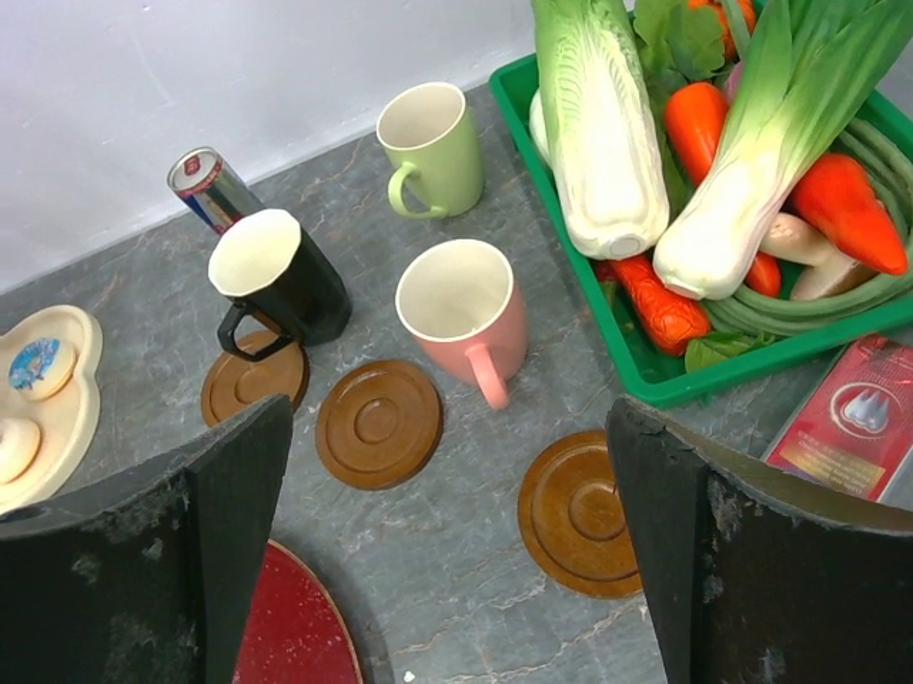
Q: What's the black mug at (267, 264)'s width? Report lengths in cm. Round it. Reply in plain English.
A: The black mug at (267, 264) measures 9 centimetres across.
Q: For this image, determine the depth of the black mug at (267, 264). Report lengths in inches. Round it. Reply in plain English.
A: The distance from the camera to the black mug at (267, 264) is 17 inches.
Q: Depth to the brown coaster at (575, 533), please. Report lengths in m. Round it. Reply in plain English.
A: The distance between the lens and the brown coaster at (575, 533) is 0.37 metres.
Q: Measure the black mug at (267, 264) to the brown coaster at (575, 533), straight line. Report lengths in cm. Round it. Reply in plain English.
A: Measured in 3D, the distance from the black mug at (267, 264) to the brown coaster at (575, 533) is 30 centimetres.
